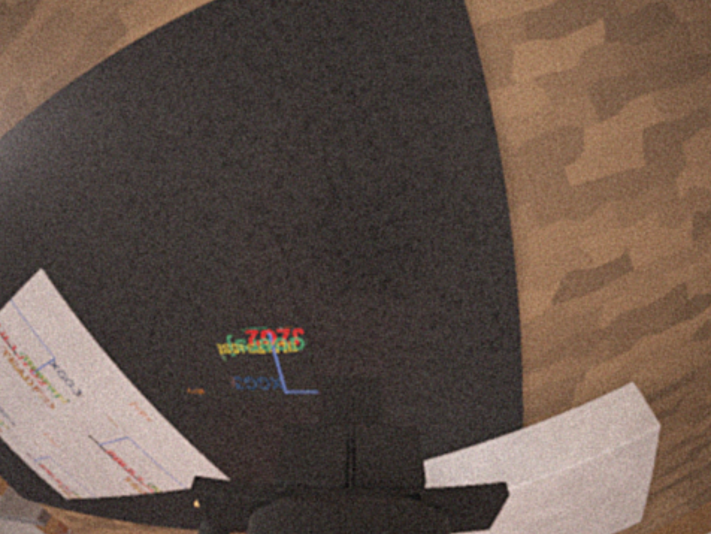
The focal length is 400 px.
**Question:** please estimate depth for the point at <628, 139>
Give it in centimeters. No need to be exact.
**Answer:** Looks like 15 centimeters.

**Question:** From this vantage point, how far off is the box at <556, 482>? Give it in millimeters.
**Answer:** 195 millimeters or so.

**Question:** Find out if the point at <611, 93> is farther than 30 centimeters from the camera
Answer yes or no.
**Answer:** No

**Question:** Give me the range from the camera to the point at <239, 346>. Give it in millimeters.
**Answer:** 208 millimeters.

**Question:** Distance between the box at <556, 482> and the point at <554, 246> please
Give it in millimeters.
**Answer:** Straight line: 143 millimeters.

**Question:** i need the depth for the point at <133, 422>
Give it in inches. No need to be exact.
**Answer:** That's 10 inches.

